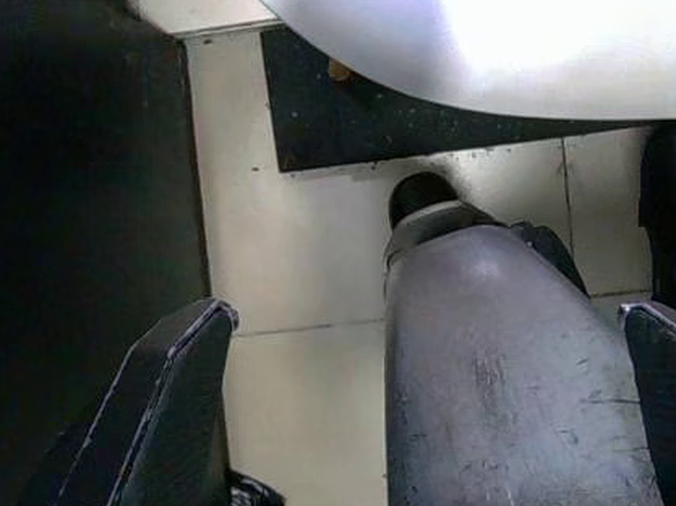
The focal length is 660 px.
Distance of pixel (206, 127) relative to the dark mat at pixel (397, 120), in centimetres?
I get 17.7 cm.
depth check: pixel (115, 396) vs the dark mat at pixel (397, 120), which is farther
The dark mat at pixel (397, 120), by depth.
How far into the scene is pixel (206, 127), counting from the camera, in centimetres?
Roughly 62.1 cm from the viewpoint.
Is the gap between the camera and pixel (224, 258) smaller than 110 cm? Yes or no?
Yes
Between pixel (21, 8) and pixel (560, 182), what's closest to the camera?
Should be pixel (21, 8).
